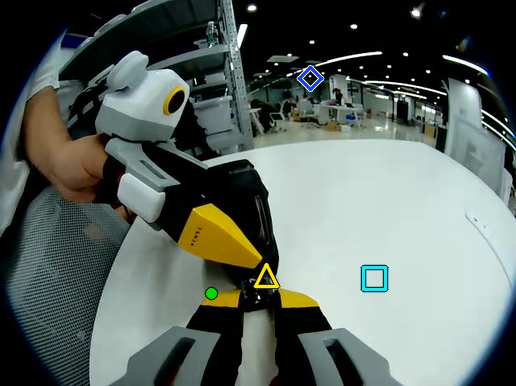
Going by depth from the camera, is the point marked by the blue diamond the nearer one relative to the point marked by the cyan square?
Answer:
no
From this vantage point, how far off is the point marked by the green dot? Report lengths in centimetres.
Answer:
13.8 centimeters
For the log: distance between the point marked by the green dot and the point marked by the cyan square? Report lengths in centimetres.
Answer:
15.2 centimeters
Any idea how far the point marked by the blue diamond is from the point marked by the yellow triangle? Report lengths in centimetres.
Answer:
662.0 centimeters
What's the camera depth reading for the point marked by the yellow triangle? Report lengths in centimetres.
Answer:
13.1 centimeters
